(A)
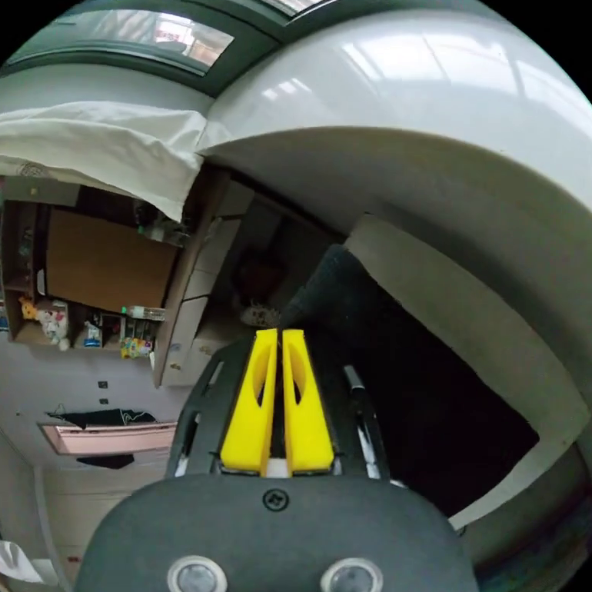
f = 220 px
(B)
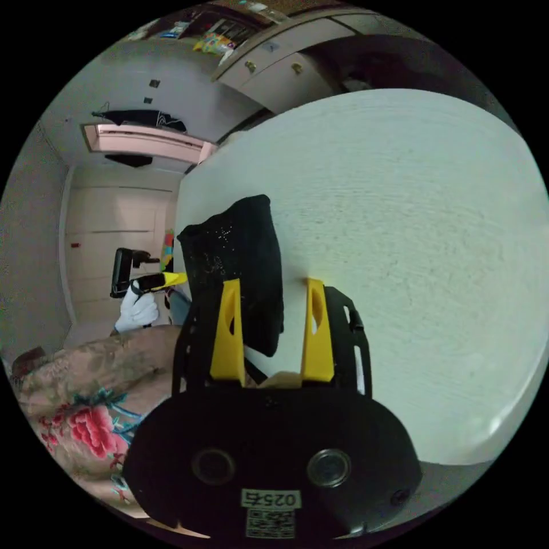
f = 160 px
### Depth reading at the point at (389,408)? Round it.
approximately 0.1 m

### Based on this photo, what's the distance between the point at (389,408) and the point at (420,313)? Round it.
approximately 0.1 m

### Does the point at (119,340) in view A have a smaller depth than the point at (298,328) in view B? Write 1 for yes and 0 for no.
0

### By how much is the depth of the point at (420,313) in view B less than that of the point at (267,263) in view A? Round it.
1.6 m

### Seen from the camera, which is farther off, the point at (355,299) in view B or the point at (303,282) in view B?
the point at (303,282) in view B

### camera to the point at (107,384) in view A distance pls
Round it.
approximately 1.6 m

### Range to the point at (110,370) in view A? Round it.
approximately 1.5 m

